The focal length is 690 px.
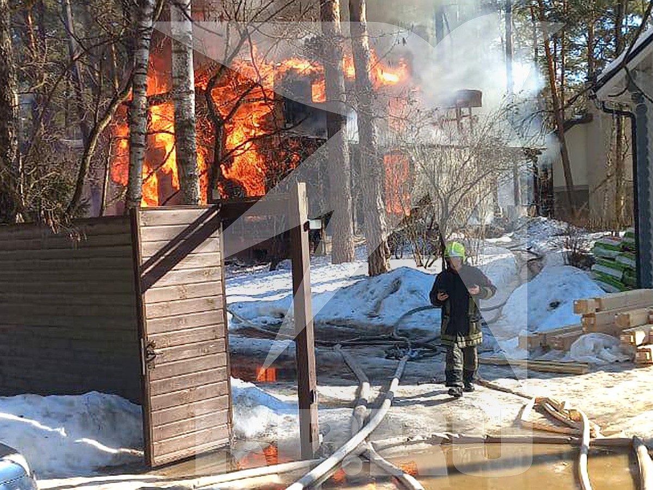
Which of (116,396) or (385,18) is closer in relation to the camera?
(116,396)

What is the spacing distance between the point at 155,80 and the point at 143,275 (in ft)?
57.8

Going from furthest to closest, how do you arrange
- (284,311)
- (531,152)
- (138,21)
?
1. (531,152)
2. (284,311)
3. (138,21)

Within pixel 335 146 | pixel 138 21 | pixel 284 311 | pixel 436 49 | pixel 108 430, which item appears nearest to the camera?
pixel 108 430

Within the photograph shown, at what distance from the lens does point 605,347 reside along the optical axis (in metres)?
8.96

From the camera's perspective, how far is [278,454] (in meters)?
5.95

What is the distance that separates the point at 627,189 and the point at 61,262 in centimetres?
2452

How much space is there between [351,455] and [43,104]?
7.46 metres

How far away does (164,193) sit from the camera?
22656 millimetres

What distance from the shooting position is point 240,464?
5.75m

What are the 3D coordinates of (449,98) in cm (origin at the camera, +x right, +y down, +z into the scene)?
(374, -446, 2119)

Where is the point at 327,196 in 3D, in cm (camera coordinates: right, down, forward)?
(3, -159, 2294)

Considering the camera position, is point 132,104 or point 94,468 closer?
point 94,468

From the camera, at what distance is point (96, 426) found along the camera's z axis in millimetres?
6102

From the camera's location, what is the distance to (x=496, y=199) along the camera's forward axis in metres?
19.5

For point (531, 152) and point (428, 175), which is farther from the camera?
point (531, 152)

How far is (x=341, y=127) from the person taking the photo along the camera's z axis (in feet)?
61.1

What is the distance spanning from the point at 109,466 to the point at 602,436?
13.6 feet

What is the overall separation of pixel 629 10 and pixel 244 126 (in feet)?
47.6

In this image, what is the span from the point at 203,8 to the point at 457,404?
1165 cm

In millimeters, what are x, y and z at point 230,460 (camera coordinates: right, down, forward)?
(-811, 1822, 5863)

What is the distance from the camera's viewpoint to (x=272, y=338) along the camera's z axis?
1243 centimetres

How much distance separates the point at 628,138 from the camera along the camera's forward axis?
27.5 meters
